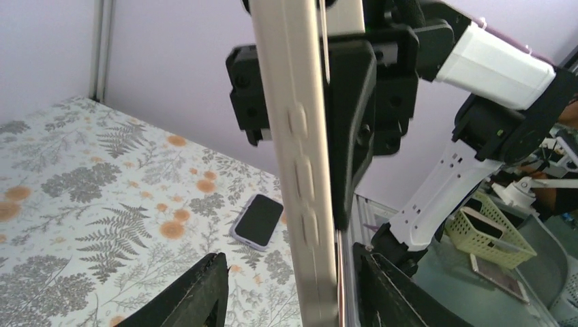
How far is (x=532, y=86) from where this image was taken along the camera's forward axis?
339mm

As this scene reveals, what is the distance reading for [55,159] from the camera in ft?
1.787

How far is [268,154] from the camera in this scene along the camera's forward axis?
0.836 meters

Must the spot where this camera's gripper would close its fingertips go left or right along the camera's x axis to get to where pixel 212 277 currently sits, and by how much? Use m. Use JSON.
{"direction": "left", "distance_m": 0.022}

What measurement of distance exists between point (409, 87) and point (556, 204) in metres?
1.568

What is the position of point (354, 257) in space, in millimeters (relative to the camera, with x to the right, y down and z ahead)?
(139, 206, 641)

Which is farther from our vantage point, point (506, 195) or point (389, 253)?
point (506, 195)

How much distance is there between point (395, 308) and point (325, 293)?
1.04 inches

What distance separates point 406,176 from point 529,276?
1.636 feet

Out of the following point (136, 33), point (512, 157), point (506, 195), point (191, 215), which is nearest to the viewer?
point (512, 157)

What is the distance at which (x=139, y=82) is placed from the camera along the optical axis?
2.517 feet

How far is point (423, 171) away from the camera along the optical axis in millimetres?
818

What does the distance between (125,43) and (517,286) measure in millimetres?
1211

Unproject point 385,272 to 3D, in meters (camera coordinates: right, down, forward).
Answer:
(0.025, 0.028, 0.076)

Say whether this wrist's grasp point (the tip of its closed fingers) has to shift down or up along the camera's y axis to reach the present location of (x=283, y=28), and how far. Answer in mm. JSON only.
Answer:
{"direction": "up", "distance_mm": 63}

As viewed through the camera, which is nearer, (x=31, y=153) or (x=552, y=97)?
(x=552, y=97)

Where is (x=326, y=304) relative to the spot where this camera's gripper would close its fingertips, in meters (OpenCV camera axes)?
(0.009, 0.008, -0.007)

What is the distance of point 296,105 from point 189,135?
811 millimetres

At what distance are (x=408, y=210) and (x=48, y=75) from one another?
77.6 cm

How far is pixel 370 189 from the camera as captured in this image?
0.866 meters

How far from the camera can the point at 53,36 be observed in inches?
23.31

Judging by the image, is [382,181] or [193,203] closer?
[193,203]

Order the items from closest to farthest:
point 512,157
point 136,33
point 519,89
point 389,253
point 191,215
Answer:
point 519,89 < point 512,157 < point 389,253 < point 191,215 < point 136,33

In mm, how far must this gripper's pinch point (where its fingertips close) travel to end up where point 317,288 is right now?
11

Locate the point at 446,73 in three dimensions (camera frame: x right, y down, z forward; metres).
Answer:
(0.155, -0.088, 0.290)

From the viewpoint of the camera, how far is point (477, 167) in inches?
16.30

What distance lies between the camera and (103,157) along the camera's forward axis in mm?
595
